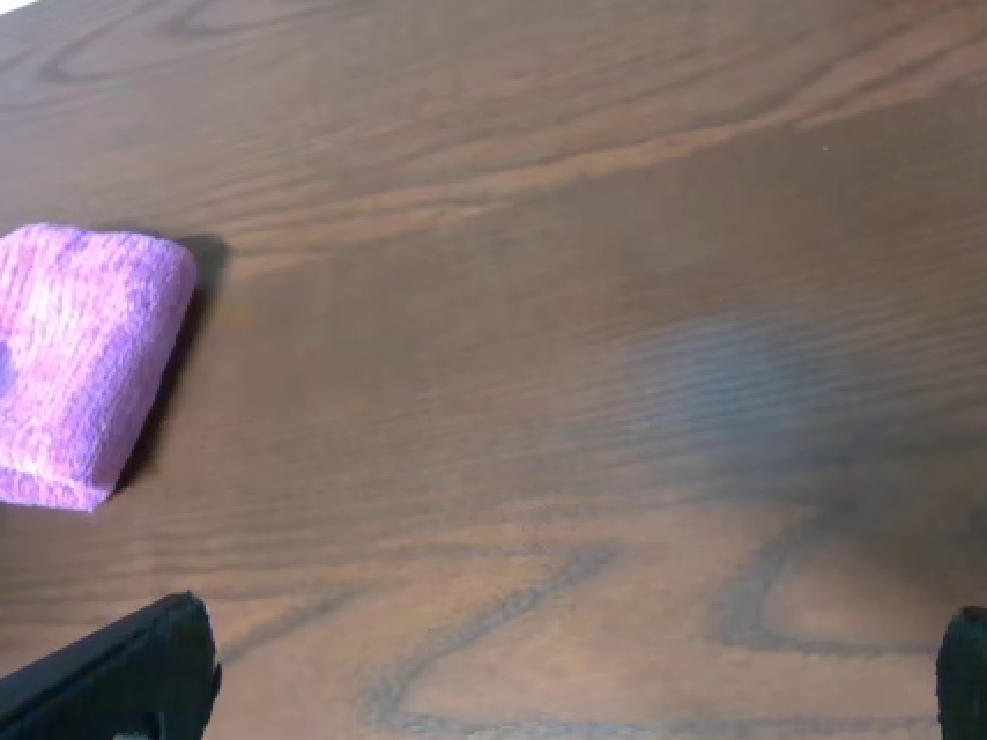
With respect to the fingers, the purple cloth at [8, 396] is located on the left.
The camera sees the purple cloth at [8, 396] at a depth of thirty-seven centimetres.
